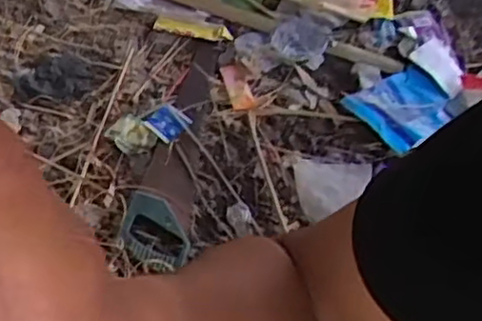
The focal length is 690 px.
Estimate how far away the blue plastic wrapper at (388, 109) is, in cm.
108.4
